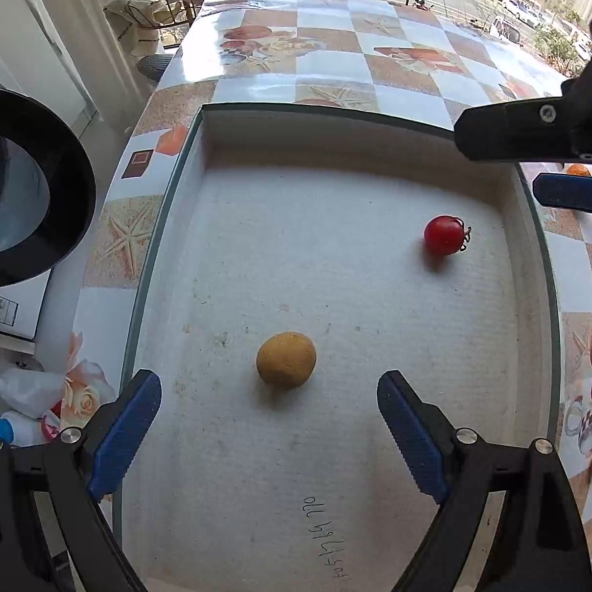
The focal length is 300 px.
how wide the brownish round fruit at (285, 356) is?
2.5 cm
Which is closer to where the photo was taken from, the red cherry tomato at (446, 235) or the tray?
the red cherry tomato
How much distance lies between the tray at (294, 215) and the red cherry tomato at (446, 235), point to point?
8.4 cm
